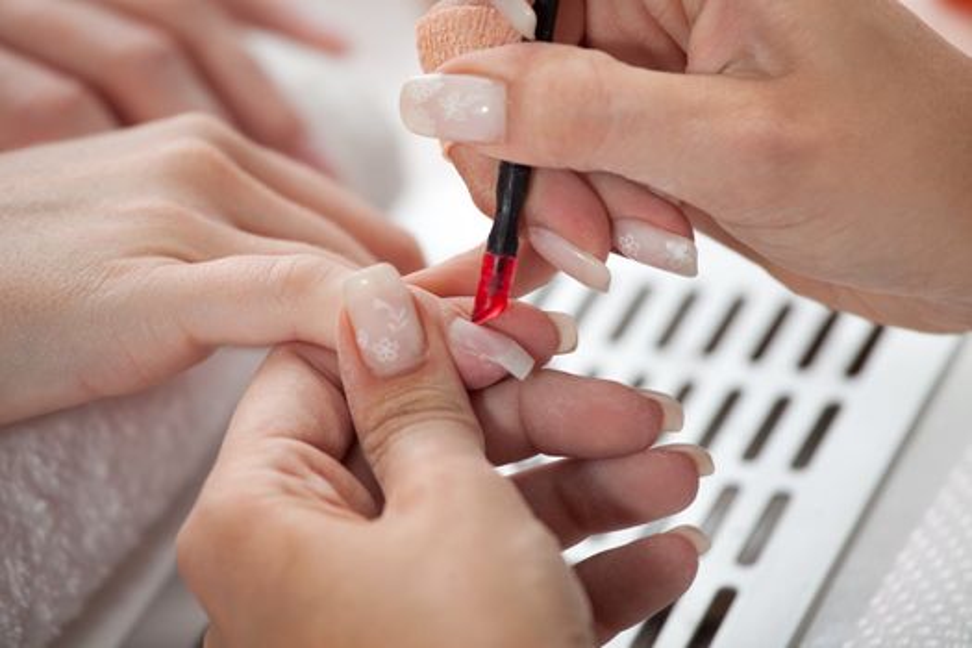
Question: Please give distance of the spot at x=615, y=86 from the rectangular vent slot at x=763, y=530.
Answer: 10 centimetres or so.

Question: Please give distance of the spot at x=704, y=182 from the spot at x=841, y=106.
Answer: 3 centimetres or so.

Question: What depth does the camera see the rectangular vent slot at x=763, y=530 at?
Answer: It's 39 centimetres away.

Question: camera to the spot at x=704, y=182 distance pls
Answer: It's about 34 centimetres away.

